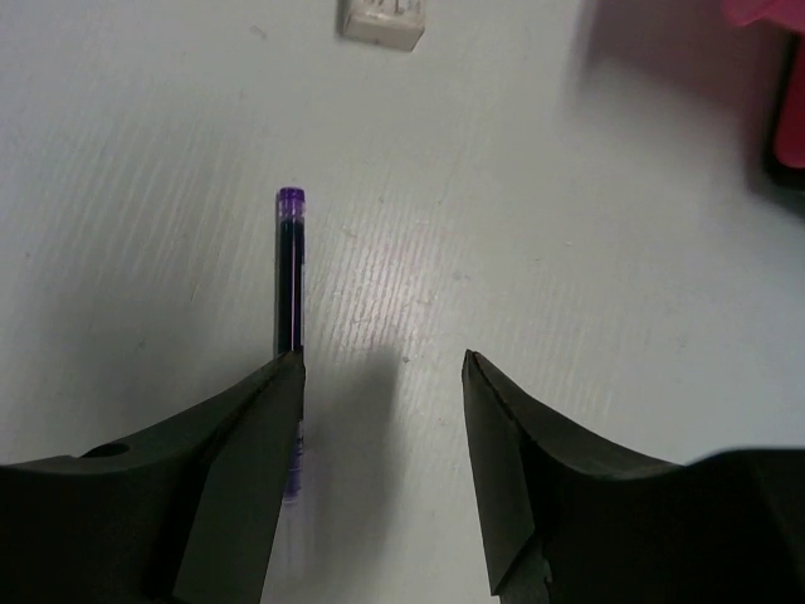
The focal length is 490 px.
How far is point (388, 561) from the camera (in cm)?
19.1
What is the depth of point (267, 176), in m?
0.187
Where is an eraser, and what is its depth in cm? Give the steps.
Pixel: (393, 24)
Endpoints: (344, 25), (424, 25)
Size in the image = 424 - 344 = 80 px
Real size: about 3.1 cm
Depth = focal length * real size / size in the image = 490 * 3.1 / 80 = 19.0 cm
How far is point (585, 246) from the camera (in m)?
0.223
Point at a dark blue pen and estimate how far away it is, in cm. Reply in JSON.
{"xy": [289, 327], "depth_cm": 18.5}
